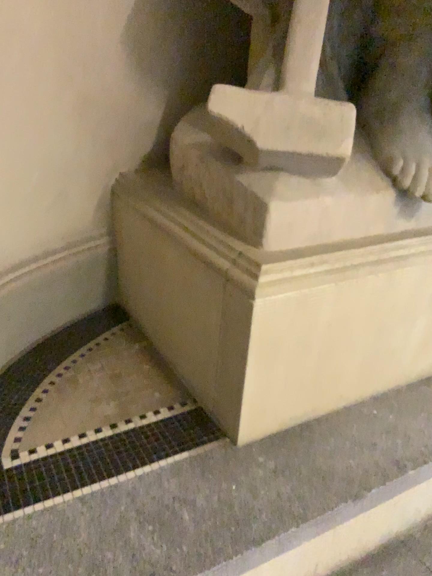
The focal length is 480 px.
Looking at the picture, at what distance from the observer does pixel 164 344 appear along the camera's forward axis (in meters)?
1.60

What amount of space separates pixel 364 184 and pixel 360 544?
1.09 m

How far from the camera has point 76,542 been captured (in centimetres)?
101

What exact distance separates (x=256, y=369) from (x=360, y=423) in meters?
0.42

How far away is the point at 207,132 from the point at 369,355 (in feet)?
2.72

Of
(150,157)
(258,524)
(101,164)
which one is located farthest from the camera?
(150,157)

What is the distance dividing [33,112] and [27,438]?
3.13ft

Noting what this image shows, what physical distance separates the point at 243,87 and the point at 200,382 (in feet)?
3.49

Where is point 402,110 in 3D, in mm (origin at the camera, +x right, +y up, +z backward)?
(508, 482, -1324)

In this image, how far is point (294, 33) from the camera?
3.87 feet

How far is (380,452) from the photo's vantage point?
51.0 inches

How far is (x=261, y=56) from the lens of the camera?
1.55 metres

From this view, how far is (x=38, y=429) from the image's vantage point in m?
1.30

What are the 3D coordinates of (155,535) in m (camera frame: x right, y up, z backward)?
(-0.13, -0.53, -1.03)

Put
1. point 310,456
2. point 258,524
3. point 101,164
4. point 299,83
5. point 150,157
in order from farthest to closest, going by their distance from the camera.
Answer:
point 150,157 > point 101,164 > point 310,456 > point 299,83 > point 258,524

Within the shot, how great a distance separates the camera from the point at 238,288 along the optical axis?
114 centimetres

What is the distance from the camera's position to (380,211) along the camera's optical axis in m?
1.34

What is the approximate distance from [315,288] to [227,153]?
46cm

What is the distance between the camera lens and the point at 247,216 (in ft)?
3.98

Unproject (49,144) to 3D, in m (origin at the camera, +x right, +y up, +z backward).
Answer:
(-0.54, 0.46, -1.56)

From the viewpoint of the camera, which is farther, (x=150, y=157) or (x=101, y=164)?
(x=150, y=157)

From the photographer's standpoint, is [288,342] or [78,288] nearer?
[288,342]

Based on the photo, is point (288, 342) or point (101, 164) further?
point (101, 164)
